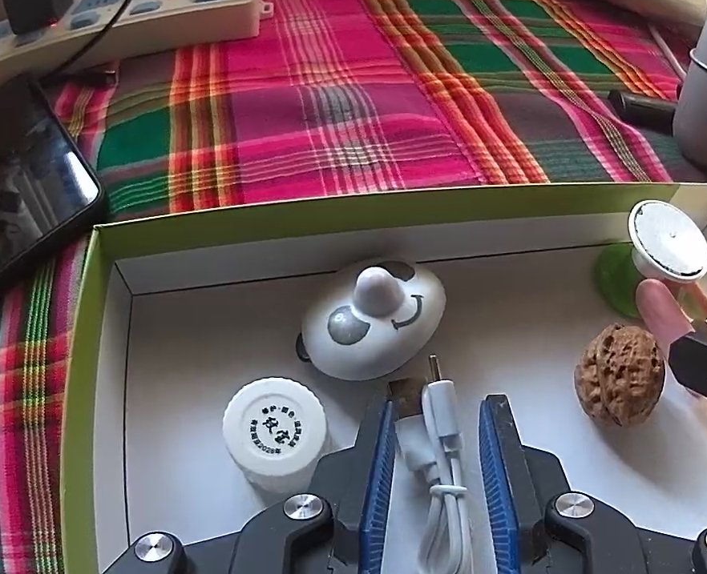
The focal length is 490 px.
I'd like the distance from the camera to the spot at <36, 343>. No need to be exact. 15 centimeters
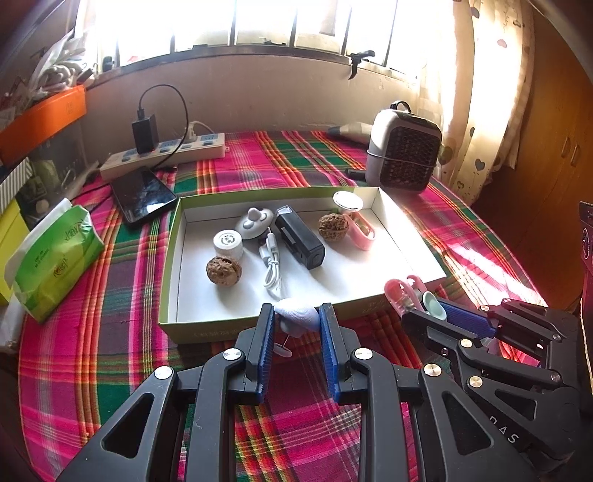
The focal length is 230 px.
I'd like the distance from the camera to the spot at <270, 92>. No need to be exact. 45 centimeters
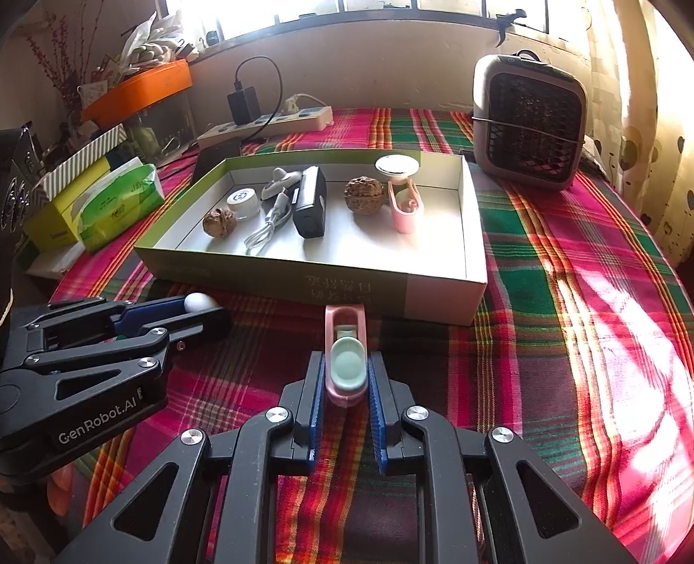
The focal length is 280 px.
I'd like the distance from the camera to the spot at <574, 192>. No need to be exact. 23 centimeters
